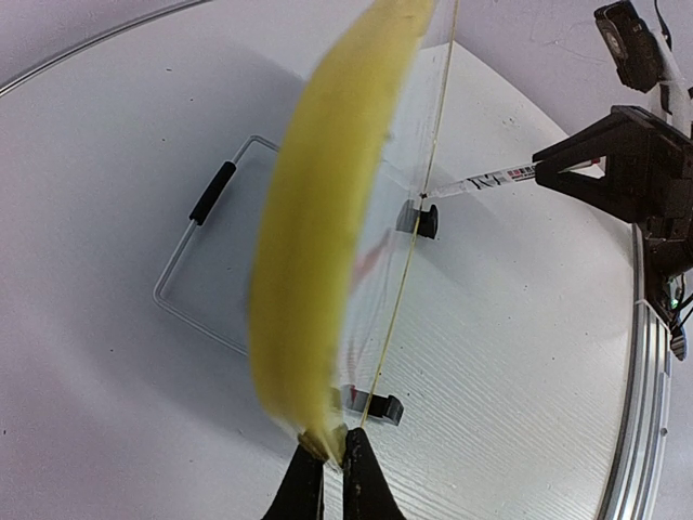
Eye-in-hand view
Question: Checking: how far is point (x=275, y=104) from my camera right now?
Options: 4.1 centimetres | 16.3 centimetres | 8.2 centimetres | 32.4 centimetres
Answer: 32.4 centimetres

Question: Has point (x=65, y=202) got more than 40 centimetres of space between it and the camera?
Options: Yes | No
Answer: No

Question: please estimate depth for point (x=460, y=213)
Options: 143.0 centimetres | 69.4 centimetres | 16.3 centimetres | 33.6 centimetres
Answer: 33.6 centimetres

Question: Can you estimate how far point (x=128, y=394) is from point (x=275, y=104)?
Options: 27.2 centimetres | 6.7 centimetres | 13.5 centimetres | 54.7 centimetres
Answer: 27.2 centimetres

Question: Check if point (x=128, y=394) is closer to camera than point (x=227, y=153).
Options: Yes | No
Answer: Yes

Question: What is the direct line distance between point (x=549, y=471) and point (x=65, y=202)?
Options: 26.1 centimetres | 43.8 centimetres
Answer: 43.8 centimetres

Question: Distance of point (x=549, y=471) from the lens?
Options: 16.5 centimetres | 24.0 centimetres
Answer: 24.0 centimetres

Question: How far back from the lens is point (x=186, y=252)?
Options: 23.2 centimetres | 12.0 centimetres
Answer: 23.2 centimetres

